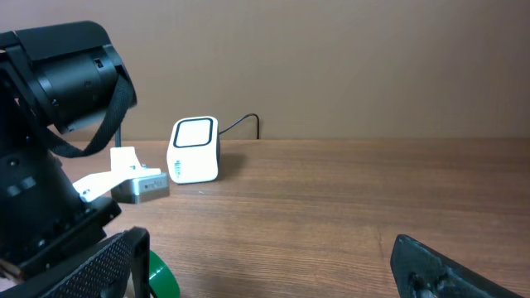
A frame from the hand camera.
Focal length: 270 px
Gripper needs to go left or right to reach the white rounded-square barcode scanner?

Left.

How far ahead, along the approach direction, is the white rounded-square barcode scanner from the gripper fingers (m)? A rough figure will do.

0.37 m.

